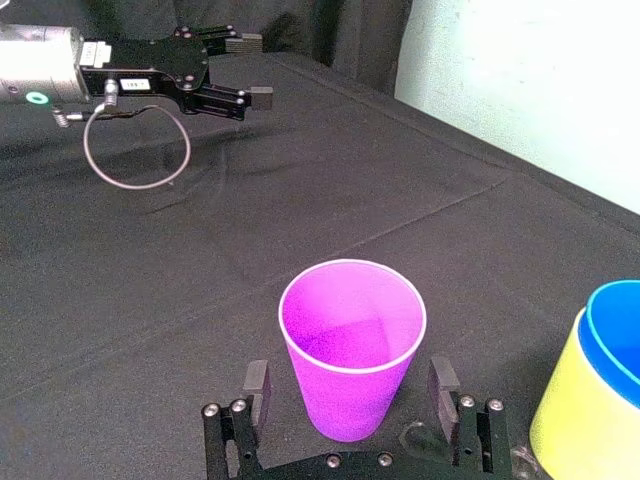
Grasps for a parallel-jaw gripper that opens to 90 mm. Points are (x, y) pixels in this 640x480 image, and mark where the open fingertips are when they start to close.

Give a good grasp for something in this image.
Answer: [[260, 340], [439, 356]]

